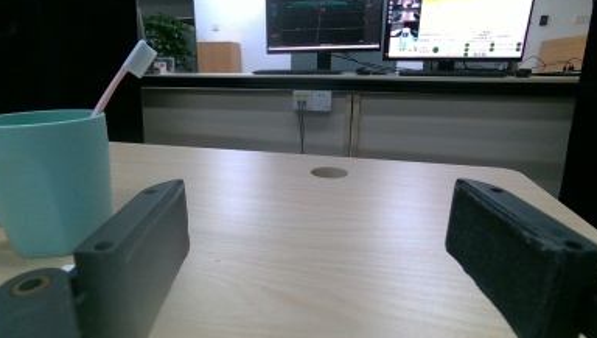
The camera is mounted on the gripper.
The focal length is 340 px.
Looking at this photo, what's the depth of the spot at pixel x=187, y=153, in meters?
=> 0.543 meters
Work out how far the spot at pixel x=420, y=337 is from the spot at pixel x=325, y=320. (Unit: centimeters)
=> 5.1 centimeters
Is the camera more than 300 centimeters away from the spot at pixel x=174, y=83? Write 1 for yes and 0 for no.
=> 0
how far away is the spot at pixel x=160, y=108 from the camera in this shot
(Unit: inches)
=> 64.9 inches
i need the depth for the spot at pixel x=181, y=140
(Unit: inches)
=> 66.1 inches
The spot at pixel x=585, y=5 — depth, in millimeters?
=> 2712 millimeters
